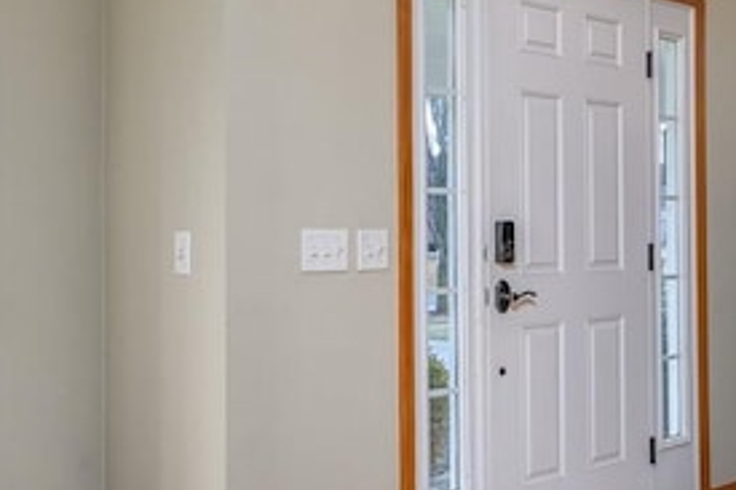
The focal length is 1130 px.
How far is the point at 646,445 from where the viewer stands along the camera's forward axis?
422 cm

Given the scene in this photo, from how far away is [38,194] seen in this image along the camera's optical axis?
335cm

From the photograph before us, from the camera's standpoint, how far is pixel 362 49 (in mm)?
3318

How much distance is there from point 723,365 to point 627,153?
1.08m

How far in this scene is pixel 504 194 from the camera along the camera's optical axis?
3.68m

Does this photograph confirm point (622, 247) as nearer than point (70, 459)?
No

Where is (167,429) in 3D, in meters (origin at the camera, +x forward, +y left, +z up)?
(3.23, 0.55, -0.51)

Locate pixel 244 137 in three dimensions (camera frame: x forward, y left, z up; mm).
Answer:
(3065, 320, 284)

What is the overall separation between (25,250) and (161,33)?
2.36 feet

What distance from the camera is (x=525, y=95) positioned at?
12.3 feet

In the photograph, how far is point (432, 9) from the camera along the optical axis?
3543 millimetres

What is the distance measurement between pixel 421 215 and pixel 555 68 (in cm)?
81

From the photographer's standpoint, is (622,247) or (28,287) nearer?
(28,287)

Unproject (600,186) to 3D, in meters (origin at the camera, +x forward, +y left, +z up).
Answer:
(4.03, -0.85, 0.21)

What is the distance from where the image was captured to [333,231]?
10.6 feet

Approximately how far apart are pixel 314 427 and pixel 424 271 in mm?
600

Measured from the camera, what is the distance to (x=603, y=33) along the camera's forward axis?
405 centimetres

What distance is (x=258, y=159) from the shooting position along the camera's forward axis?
3.09 metres

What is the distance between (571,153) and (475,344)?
800 millimetres

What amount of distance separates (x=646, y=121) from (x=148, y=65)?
6.28 ft

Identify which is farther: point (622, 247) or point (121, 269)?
point (622, 247)
